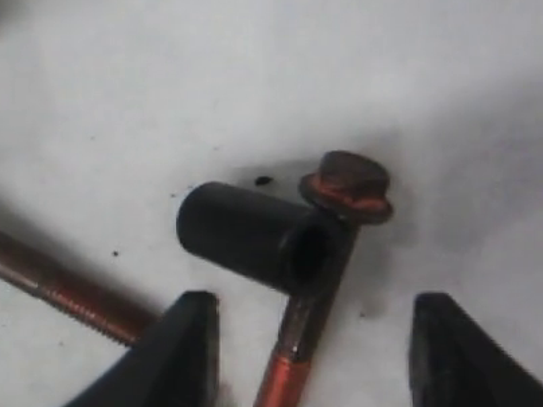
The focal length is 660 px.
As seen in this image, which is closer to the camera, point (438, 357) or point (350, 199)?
point (438, 357)

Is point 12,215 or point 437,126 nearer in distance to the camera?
point 437,126

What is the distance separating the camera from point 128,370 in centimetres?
9.0

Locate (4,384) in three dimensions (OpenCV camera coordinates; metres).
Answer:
(-0.070, 0.048, 0.186)

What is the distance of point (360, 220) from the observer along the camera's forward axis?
13.5cm

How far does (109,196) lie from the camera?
0.17 m

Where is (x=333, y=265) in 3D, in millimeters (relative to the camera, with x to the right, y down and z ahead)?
(13, 13, 139)

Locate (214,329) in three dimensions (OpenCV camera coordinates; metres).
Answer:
(-0.010, 0.021, 0.115)

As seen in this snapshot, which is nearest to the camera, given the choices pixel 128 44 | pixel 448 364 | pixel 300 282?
pixel 448 364

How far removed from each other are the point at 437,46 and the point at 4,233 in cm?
11.7

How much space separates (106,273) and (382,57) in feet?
0.28

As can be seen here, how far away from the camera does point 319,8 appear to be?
0.14 m

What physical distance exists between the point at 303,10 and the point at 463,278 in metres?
0.07

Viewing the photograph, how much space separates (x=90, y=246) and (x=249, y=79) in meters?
0.06

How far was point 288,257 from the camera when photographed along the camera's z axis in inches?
5.11

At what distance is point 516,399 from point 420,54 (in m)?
0.08

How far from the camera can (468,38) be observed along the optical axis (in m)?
0.13

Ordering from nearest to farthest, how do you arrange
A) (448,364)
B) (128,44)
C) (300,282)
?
(448,364) → (300,282) → (128,44)

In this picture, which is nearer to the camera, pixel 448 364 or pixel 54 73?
pixel 448 364

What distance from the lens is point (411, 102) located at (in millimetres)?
139

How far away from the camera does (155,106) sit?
0.16 m

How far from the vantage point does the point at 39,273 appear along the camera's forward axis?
0.17m

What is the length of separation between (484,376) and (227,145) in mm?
84
